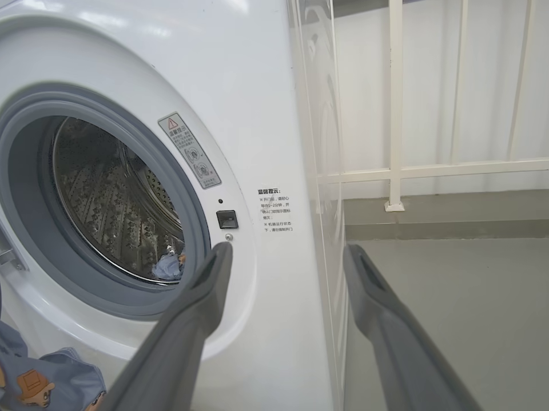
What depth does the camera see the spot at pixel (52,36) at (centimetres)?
About 25.8 centimeters.
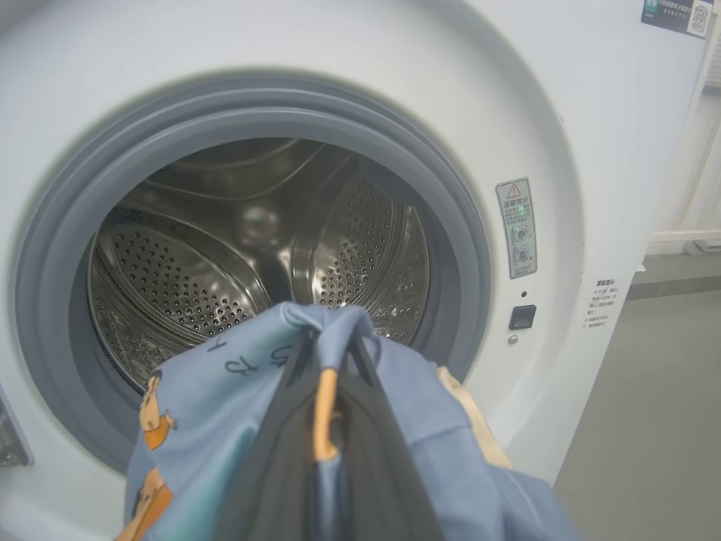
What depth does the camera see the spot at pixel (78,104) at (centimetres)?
About 16.0 centimeters.
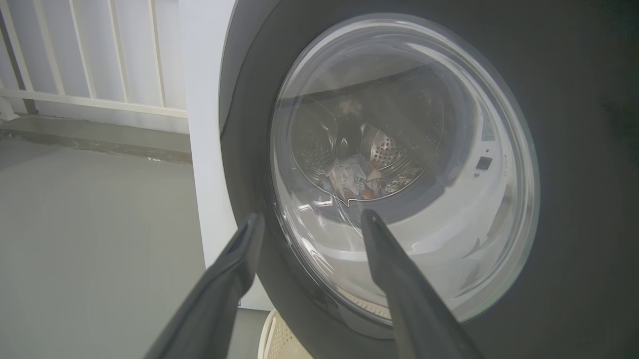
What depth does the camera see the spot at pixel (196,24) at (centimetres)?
About 30.6 centimeters.
